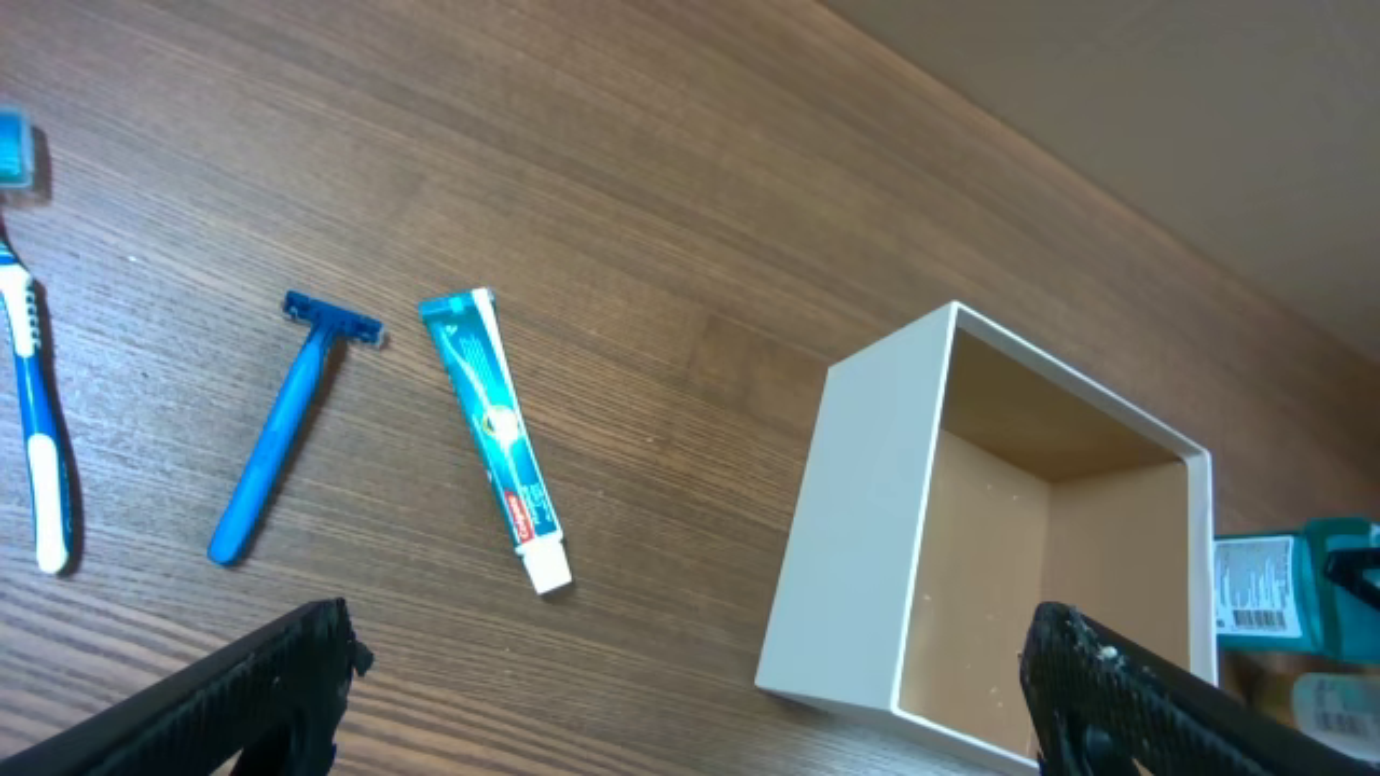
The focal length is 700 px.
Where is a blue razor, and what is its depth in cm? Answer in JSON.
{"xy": [333, 322], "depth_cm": 29.8}
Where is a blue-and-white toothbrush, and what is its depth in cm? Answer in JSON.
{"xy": [46, 445], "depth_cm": 24.7}
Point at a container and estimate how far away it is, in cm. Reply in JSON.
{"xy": [1003, 494], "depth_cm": 44.4}
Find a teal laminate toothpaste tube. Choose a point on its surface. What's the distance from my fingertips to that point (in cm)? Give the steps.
Where the fingertips would meet: pixel (684, 637), depth ≈ 9.5 cm
Teal laminate toothpaste tube: pixel (458, 315), depth ≈ 32.5 cm
Forward = object depth - fingertip depth = 32.5 - 9.5 = 23.0 cm
Right of the fingertips ≈ -10.7 cm
Down from the fingertips ≈ -6.8 cm
Total distance = √(forward² + right² + down²) = √(23.0² + (-10.7)² + (-6.8)²) = 26.3 cm
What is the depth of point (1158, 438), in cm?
37.7
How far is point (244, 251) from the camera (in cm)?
30.3
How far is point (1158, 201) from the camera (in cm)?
59.5
